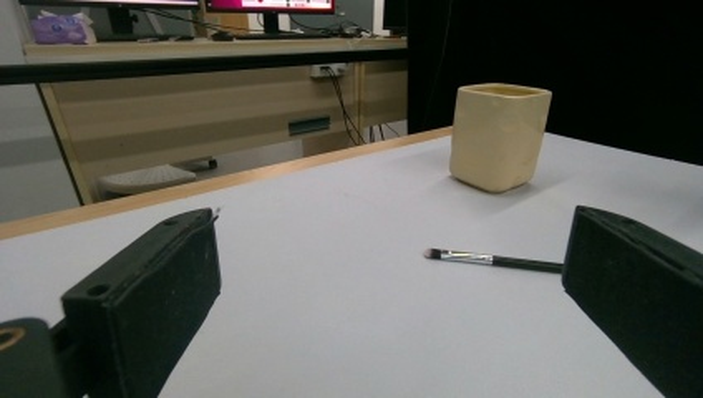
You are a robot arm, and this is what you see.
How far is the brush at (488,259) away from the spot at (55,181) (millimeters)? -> 1383 mm
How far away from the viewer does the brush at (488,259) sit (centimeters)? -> 29.6 cm
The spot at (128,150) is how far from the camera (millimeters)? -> 1277 mm
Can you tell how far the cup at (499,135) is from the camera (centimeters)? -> 38.2 cm
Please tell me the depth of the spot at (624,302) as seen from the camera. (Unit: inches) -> 3.0 in
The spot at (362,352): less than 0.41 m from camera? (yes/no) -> yes
